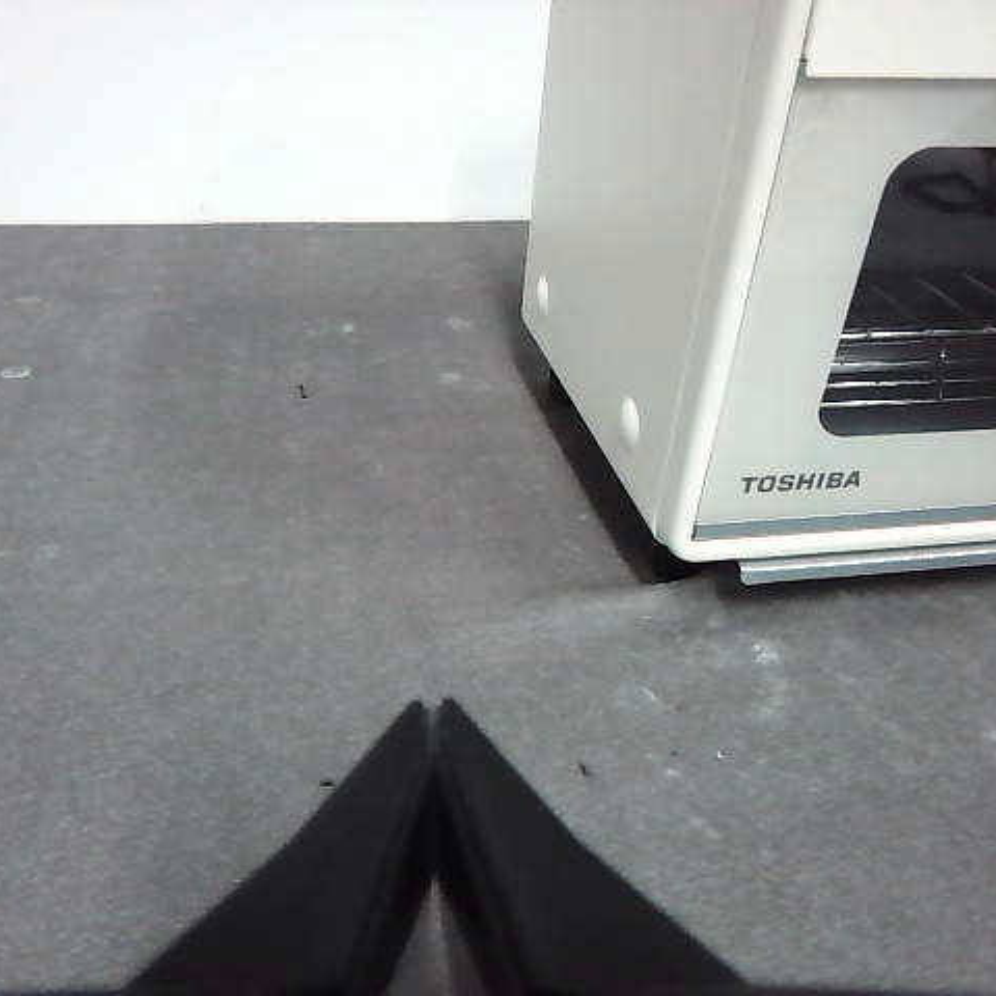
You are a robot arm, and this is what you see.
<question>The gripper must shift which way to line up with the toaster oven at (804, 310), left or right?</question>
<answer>right</answer>
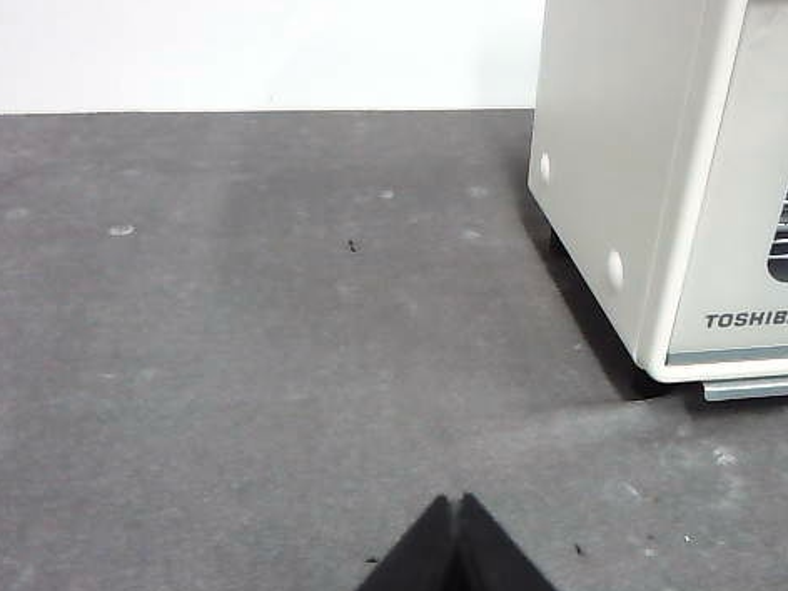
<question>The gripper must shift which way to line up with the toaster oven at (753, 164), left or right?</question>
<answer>right</answer>
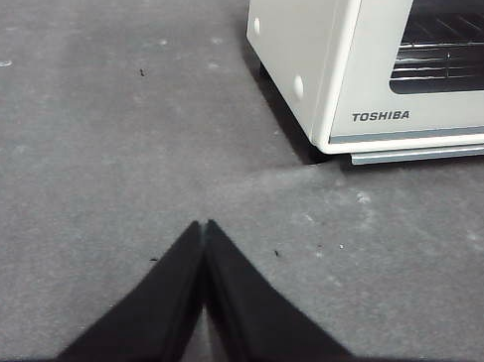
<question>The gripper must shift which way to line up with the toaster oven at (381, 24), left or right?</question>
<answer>right</answer>
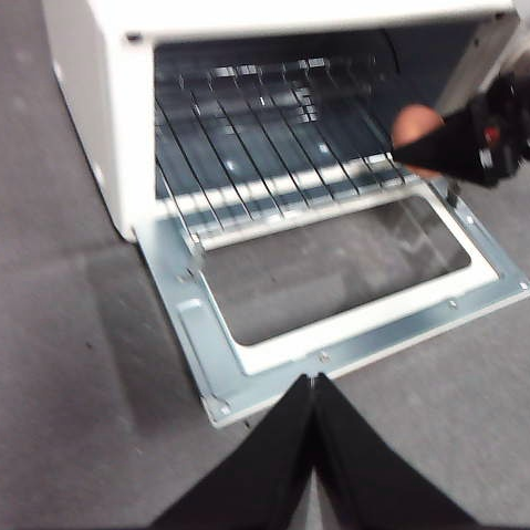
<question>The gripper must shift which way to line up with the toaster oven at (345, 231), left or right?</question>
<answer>right</answer>
